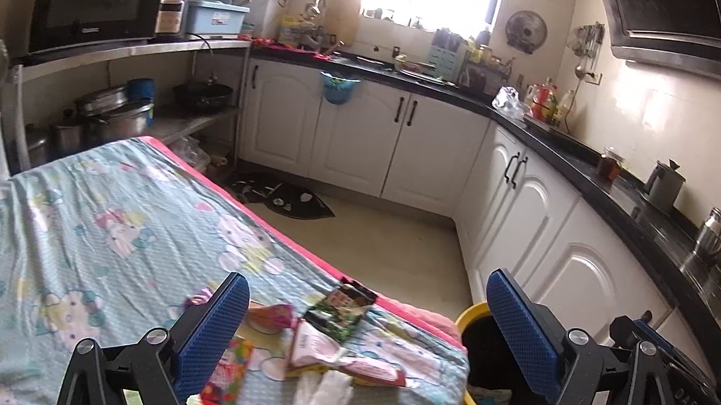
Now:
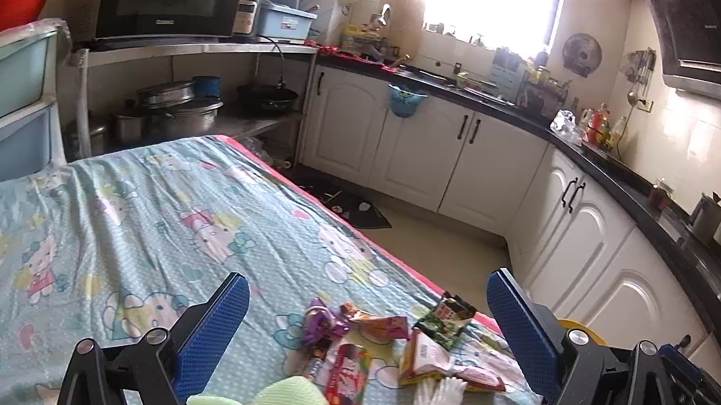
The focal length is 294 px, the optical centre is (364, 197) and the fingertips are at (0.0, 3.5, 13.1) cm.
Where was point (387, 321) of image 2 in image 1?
[271, 310]
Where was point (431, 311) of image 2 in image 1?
[325, 298]
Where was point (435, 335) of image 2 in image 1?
[326, 323]
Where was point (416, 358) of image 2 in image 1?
[295, 349]
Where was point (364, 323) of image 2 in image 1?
[250, 312]
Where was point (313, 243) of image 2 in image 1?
[210, 234]
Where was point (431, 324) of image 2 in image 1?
[322, 312]
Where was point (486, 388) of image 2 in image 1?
[381, 382]
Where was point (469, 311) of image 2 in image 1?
[369, 297]
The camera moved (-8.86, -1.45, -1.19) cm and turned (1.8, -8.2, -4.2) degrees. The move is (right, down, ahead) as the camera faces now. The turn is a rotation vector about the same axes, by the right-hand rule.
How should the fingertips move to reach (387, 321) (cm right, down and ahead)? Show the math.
In image 1: (271, 310)
Lens distortion: too large to triangulate
Depth ≈ 29.3 cm
Right of the camera ≈ 2.5 cm
Down from the camera ≈ 13.3 cm
From the fingertips = (right, down, depth) − fingertips = (2.5, 13.3, 29.3) − (0.0, 3.5, 13.1) = (2.5, 9.8, 16.2) cm
If I closed now, would that point be between the fingertips? no
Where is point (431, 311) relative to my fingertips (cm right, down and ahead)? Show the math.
In image 1: (325, 298)
Lens distortion: too large to triangulate
Depth ≈ 32.2 cm
Right of the camera ≈ 8.0 cm
Down from the camera ≈ 13.5 cm
From the fingertips = (right, down, depth) − fingertips = (8.0, 13.5, 32.2) − (0.0, 3.5, 13.1) = (8.0, 10.0, 19.1) cm
If I closed now, would that point be between the fingertips? no
